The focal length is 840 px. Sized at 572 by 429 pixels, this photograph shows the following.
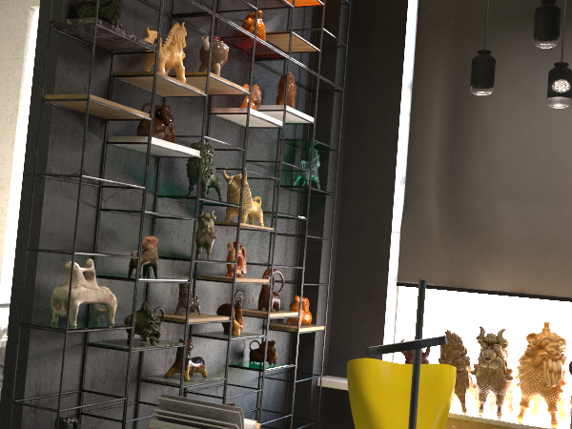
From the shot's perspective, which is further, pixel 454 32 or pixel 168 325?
pixel 454 32

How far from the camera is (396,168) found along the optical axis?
21.3 ft

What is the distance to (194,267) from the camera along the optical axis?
5054 mm

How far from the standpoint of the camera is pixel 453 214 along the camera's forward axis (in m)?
6.28

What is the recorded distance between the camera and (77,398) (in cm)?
410

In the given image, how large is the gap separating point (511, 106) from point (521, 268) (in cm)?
117

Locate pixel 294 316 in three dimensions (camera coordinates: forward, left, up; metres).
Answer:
(5.76, -0.05, -0.69)

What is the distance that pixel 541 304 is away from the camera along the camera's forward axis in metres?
6.24

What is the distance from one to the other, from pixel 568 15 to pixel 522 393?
2679 millimetres

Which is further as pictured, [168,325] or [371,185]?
[371,185]

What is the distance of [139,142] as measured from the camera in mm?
4111

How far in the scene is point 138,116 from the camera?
13.1 feet

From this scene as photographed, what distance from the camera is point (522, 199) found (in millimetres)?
6081

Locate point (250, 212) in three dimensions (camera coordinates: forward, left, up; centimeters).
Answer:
(526, 22, 2)

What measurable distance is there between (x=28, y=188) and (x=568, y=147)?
12.6 ft

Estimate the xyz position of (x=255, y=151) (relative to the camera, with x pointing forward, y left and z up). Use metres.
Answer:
(5.69, 0.21, 0.43)

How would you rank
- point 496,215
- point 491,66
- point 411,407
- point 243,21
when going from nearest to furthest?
1. point 411,407
2. point 491,66
3. point 243,21
4. point 496,215

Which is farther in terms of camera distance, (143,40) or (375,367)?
(375,367)

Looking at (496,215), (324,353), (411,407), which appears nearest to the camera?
(411,407)

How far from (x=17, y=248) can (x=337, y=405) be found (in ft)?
11.4

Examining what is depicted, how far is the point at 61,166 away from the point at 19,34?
2.05ft

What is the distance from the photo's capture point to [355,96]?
6683 millimetres

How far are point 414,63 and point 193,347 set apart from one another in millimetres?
3057
